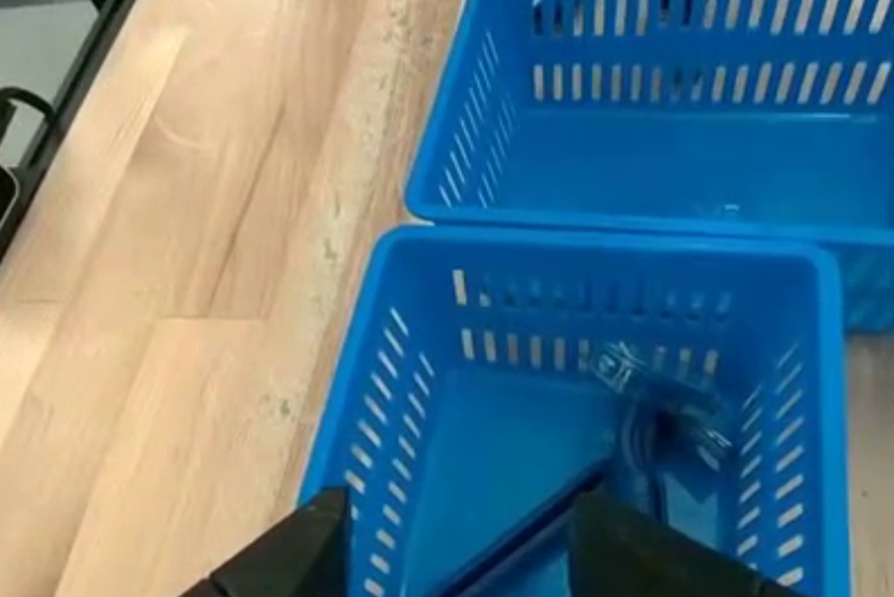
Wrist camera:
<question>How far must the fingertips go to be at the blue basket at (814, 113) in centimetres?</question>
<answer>Estimated at 22.7 centimeters.</answer>
